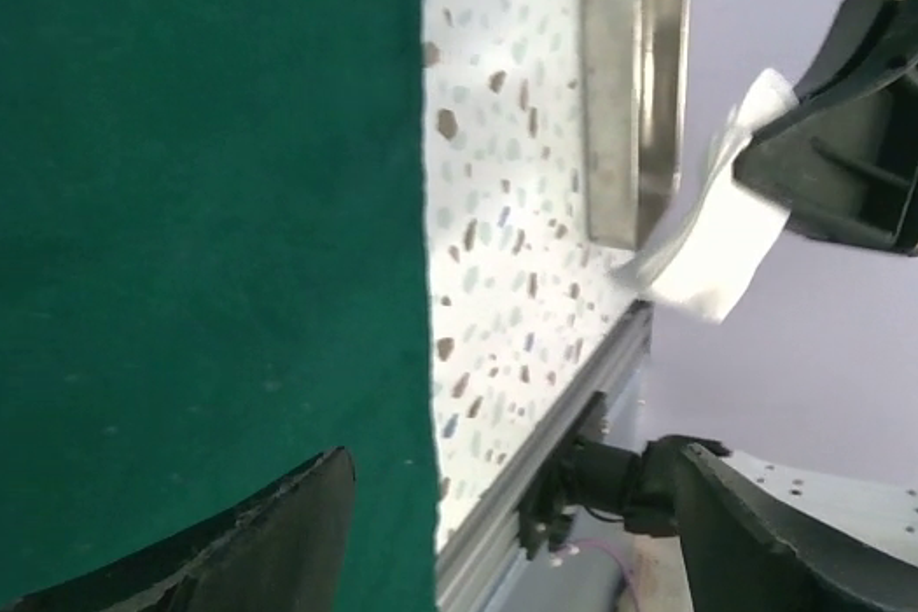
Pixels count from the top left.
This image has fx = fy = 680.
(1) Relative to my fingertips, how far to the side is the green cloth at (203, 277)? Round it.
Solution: 11 centimeters to the left to line up with the green cloth at (203, 277).
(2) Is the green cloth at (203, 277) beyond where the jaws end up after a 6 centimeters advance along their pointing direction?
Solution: Yes.
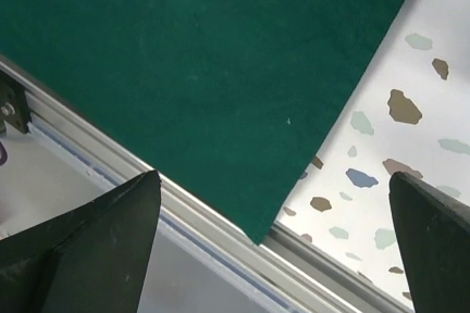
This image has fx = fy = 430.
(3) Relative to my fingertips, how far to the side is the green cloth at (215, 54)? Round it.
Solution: 3 centimeters to the left to line up with the green cloth at (215, 54).
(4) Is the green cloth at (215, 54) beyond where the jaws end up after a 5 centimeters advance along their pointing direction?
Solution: Yes.
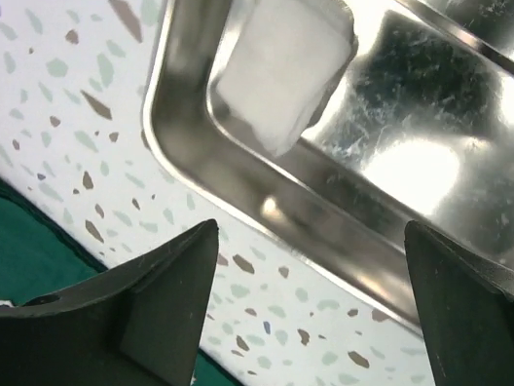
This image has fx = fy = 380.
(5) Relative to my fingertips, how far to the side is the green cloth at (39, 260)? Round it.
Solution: 29 centimeters to the left to line up with the green cloth at (39, 260).
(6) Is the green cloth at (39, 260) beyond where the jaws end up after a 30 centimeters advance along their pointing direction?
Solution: No.
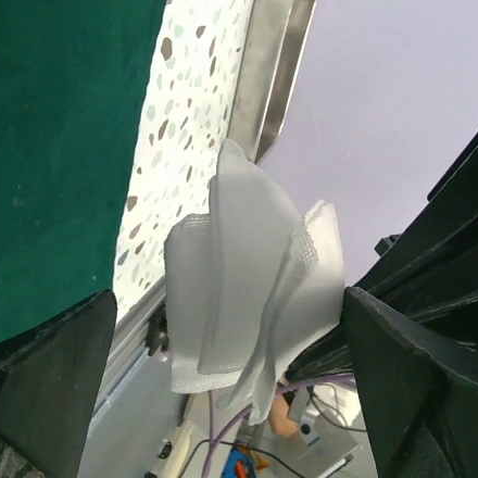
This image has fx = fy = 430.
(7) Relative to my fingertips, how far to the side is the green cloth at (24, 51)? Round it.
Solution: 9 centimeters to the left to line up with the green cloth at (24, 51).
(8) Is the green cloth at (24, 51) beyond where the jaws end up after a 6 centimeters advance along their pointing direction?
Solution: Yes.
